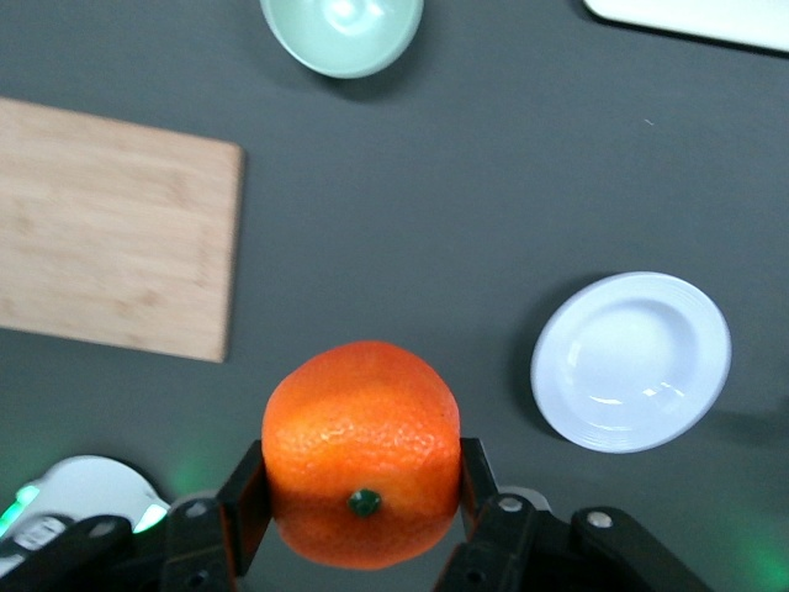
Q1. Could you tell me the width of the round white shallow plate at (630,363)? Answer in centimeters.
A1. About 22.0 cm across.

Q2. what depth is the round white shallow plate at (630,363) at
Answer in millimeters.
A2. Roughly 547 mm.

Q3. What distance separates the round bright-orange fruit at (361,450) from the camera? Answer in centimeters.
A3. The round bright-orange fruit at (361,450) sits about 12.6 cm away.

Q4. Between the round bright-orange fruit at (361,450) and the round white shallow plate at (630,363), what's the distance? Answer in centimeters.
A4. It comes to 50.5 cm.

